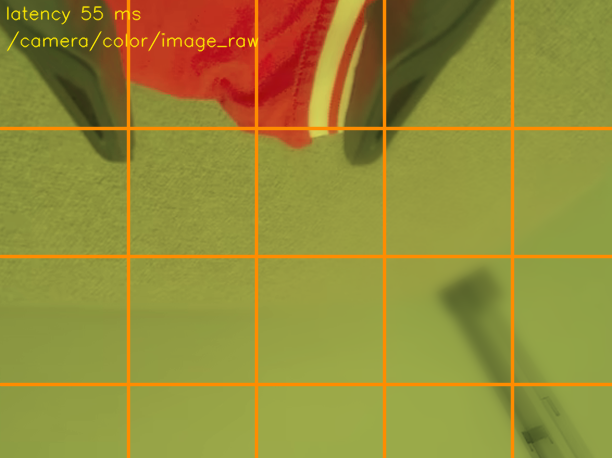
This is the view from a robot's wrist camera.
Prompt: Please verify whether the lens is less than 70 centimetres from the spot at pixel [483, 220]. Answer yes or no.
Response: Yes

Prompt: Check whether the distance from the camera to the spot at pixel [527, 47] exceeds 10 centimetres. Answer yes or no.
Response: Yes

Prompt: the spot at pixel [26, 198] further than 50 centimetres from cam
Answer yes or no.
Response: No

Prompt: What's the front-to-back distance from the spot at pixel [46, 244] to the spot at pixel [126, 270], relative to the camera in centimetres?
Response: 5.8 centimetres

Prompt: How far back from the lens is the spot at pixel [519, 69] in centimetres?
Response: 31.5 centimetres

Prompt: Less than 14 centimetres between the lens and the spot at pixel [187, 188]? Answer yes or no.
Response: No

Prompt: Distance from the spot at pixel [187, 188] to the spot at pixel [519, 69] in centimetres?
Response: 20.2 centimetres

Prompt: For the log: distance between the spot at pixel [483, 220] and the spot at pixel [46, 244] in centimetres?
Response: 37.0 centimetres

